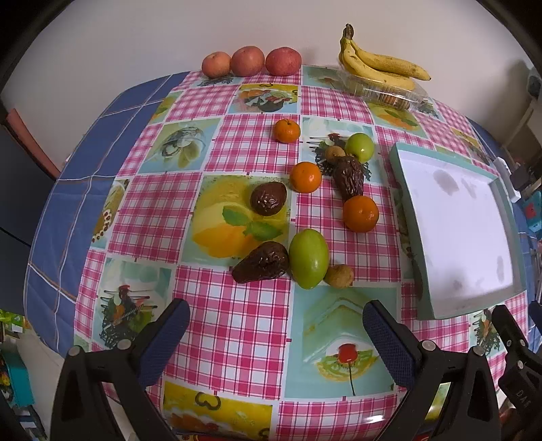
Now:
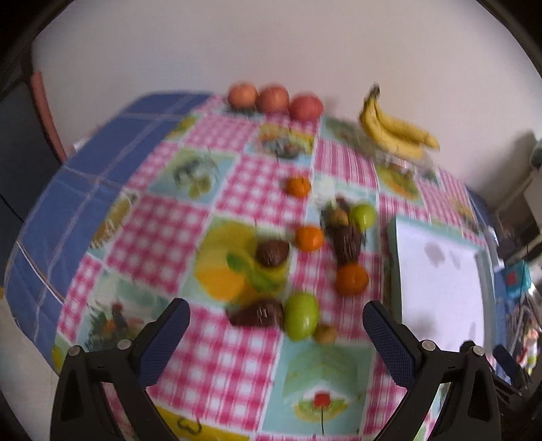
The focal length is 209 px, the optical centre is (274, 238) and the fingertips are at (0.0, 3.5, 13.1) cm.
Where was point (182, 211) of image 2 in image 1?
[173, 182]
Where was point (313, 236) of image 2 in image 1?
[308, 174]
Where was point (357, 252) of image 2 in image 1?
[360, 183]
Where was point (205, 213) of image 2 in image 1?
[197, 178]
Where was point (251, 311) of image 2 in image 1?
[252, 260]
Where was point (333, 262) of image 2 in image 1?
[337, 198]
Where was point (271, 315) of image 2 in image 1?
[273, 260]
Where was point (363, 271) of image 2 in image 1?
[371, 202]
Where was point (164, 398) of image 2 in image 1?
[179, 374]
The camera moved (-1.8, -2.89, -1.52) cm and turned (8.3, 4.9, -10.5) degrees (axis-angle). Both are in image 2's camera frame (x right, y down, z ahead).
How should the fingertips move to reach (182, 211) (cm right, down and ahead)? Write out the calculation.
Match in image 1: (173, 182)
Lens distortion: too large to triangulate
Depth: about 26.1 cm
Right of the camera: about -12.4 cm
Down from the camera: about -3.6 cm
From the fingertips = (right, down, depth) - fingertips = (-12.4, -3.6, 26.1) - (0.0, 3.5, 13.1) = (-12.4, -7.1, 13.0) cm
Would the fingertips close on that exact spot? no
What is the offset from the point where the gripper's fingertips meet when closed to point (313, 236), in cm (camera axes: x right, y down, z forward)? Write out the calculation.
Match in image 1: (308, 174)
Lens distortion: too large to triangulate
Depth: about 23.7 cm
Right of the camera = (x - centre x) * depth / focal length = (313 - 274) * 23.7 / 209 = 4.4 cm
Down from the camera = (y - centre y) * depth / focal length = (236 - 238) * 23.7 / 209 = -0.2 cm
From the fingertips = (right, down, depth) - fingertips = (4.4, -0.2, 23.7) - (0.0, 3.5, 13.1) = (4.4, -3.7, 10.6) cm
Would the fingertips close on that exact spot? no
